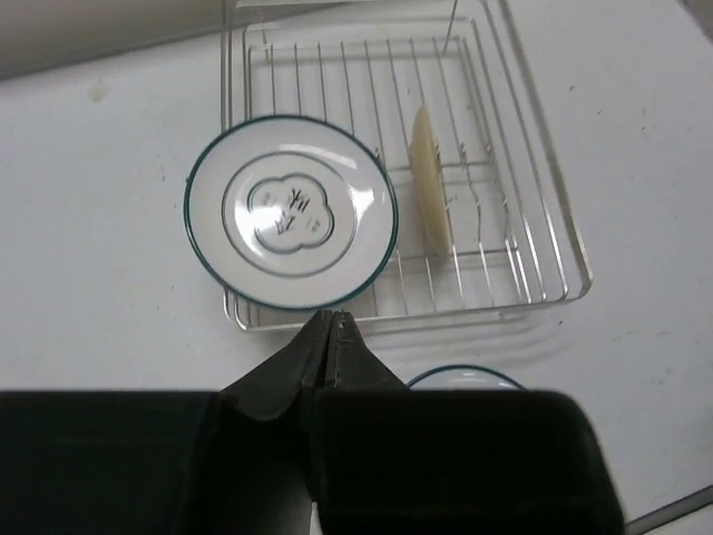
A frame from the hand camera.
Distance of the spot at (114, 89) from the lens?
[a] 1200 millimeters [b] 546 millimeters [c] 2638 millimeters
b

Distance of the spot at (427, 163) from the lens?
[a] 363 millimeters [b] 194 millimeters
a

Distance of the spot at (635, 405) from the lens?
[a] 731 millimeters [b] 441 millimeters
b

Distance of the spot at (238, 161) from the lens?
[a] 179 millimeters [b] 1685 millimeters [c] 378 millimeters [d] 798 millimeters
c

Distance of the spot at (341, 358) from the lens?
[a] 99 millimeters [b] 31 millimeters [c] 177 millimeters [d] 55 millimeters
a

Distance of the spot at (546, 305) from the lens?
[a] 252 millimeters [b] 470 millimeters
b

